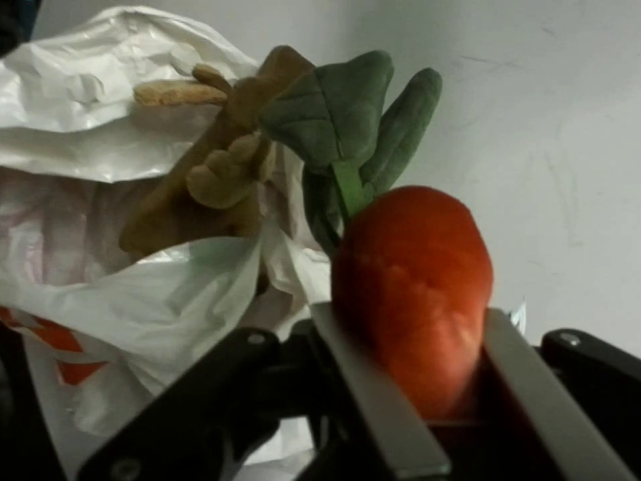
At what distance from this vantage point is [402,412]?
0.08 metres

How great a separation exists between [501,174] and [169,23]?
233 mm

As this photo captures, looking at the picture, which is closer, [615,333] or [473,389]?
[473,389]

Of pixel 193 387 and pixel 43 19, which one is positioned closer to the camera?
pixel 193 387

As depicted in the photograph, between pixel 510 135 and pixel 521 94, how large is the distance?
2.4 centimetres

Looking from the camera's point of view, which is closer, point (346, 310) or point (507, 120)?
point (346, 310)

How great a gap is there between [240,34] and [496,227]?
249 mm

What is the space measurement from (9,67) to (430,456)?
1.076 feet

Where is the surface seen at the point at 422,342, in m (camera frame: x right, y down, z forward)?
(0.021, 0.021, 0.103)

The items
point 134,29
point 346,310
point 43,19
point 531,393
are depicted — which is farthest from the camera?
point 43,19

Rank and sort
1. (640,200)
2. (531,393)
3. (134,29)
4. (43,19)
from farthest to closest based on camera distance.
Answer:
(43,19), (134,29), (640,200), (531,393)

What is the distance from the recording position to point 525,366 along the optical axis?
99mm

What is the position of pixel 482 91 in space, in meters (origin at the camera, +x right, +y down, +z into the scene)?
(0.099, -0.091, 0.307)

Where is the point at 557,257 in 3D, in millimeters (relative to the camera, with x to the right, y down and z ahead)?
(139, 10, 297)

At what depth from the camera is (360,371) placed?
9.5 centimetres

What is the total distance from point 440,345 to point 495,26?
259 mm

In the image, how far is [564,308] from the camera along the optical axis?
30.0 centimetres

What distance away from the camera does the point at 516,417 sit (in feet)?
0.29

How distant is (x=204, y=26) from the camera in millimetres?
334

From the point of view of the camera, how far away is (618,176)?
277mm

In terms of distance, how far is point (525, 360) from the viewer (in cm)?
10.1

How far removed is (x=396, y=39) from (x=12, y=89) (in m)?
0.25

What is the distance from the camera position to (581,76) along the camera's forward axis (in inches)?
11.00
